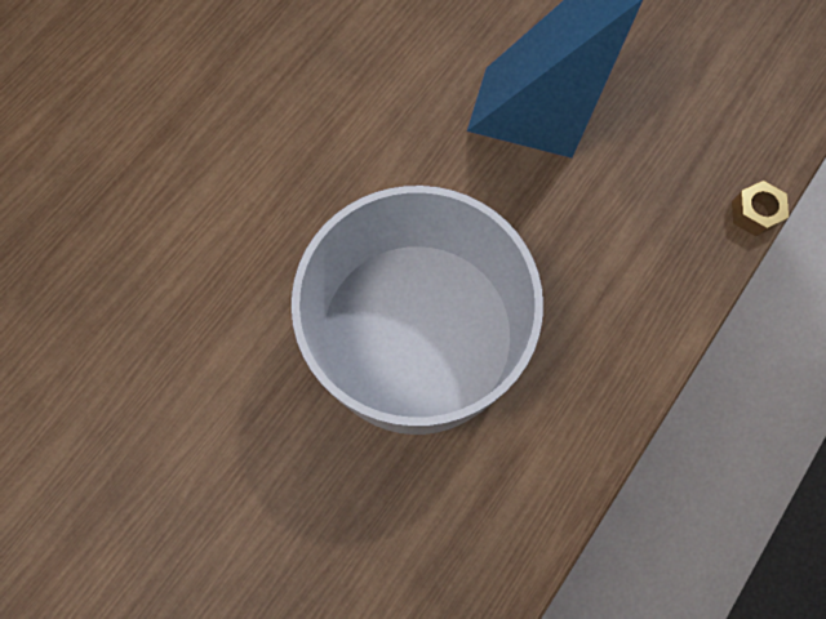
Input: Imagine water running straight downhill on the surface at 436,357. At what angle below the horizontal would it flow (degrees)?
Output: 0 deg
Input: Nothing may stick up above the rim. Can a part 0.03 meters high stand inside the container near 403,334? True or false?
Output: True
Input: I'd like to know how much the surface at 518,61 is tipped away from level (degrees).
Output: 64 deg
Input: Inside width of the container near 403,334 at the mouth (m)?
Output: 0.11 meters
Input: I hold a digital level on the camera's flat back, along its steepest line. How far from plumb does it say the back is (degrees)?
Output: 73 deg
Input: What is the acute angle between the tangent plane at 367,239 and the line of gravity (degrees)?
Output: 3 deg
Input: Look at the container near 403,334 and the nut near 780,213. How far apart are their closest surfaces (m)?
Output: 0.14 meters
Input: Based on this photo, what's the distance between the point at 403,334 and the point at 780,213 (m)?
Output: 0.23 meters
